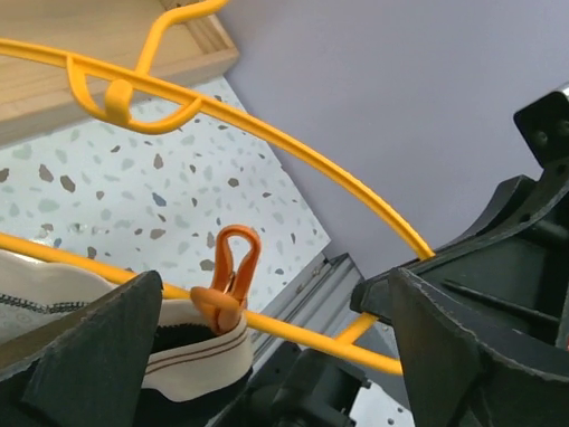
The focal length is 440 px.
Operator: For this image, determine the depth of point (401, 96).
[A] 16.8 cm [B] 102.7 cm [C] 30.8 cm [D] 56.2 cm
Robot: D
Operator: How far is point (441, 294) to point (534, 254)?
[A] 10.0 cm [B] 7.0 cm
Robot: A
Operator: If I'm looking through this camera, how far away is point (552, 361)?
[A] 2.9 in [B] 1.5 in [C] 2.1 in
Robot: A
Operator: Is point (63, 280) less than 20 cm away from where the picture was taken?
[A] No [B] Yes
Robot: B
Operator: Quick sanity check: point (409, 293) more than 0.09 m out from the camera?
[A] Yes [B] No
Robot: A
